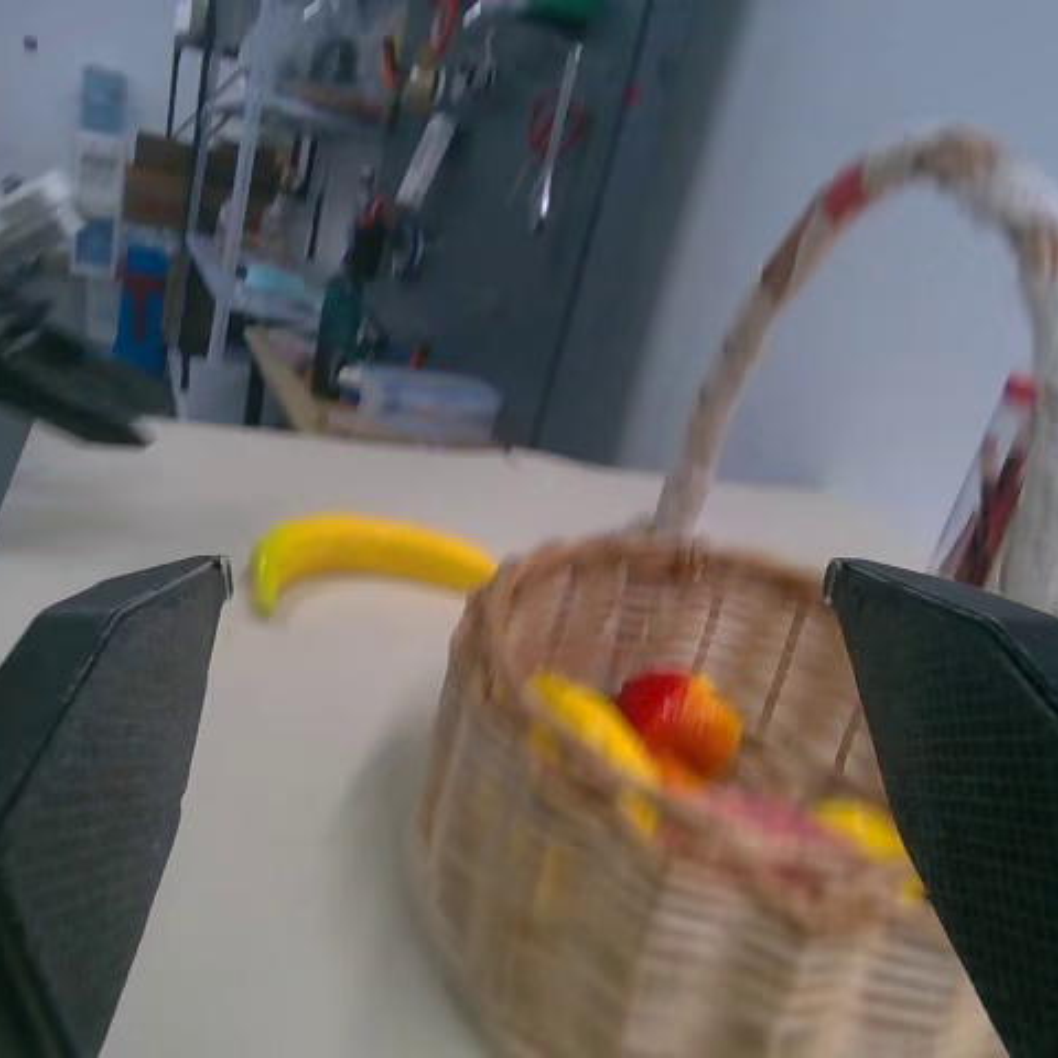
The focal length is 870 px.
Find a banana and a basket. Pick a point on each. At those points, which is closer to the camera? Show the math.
Banana: pixel (311, 545), depth: about 45.4 cm
Basket: pixel (732, 937), depth: about 17.8 cm
Comparison: 17.8 < 45.4
Closer to the camera: basket
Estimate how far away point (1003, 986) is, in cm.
6.9
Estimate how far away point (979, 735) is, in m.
0.073
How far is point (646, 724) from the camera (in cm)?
31.0
